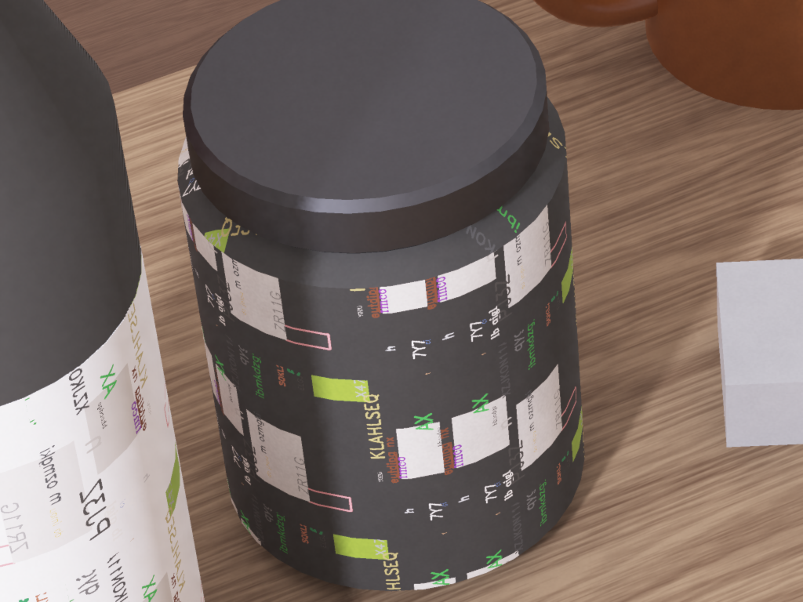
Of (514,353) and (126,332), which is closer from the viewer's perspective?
(126,332)

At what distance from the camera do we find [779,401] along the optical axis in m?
0.77

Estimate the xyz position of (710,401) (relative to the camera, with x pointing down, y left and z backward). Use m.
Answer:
(0.024, -0.075, -0.796)

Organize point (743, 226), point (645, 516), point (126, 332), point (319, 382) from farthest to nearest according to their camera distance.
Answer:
point (743, 226)
point (645, 516)
point (319, 382)
point (126, 332)

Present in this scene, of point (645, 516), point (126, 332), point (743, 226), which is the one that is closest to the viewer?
point (126, 332)

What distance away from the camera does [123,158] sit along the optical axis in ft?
2.00

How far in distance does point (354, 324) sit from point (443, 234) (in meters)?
0.03

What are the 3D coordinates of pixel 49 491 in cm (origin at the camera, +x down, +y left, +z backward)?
(3.6, 6.6, -61.6)

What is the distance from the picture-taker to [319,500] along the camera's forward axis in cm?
73.5

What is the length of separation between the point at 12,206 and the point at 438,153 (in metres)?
0.14

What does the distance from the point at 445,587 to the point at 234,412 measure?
0.07 meters

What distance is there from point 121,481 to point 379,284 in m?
0.09

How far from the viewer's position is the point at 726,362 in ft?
2.55

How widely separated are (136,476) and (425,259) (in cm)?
8.9

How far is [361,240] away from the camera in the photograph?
2.239 ft

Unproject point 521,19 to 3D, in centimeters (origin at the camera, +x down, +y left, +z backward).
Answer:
(-7.8, -3.4, -91.3)

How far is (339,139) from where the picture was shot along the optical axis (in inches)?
27.25

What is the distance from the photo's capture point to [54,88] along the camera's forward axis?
581 millimetres

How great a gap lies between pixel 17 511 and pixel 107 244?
0.06 metres

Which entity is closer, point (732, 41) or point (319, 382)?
point (319, 382)

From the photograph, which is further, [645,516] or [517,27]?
[645,516]

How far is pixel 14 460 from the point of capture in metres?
0.61

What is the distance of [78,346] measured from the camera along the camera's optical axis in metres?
0.60
